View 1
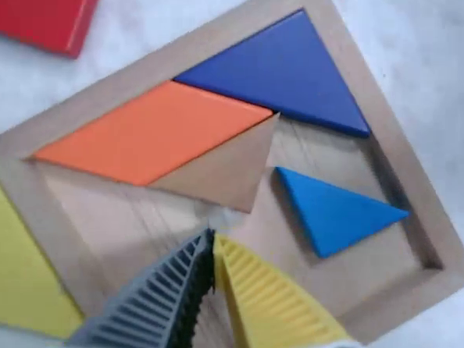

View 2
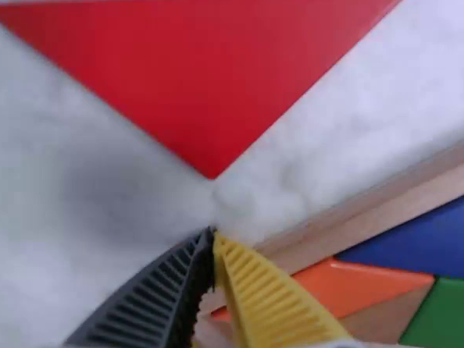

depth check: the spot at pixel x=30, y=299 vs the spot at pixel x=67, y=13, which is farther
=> The spot at pixel x=30, y=299
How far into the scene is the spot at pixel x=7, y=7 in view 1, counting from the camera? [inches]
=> Roughly 4.5 in
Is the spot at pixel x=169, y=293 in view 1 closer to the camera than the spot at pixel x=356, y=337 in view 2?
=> Yep
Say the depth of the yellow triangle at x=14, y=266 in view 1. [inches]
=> Roughly 4.5 in
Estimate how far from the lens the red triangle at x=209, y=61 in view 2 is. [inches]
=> Roughly 3.8 in
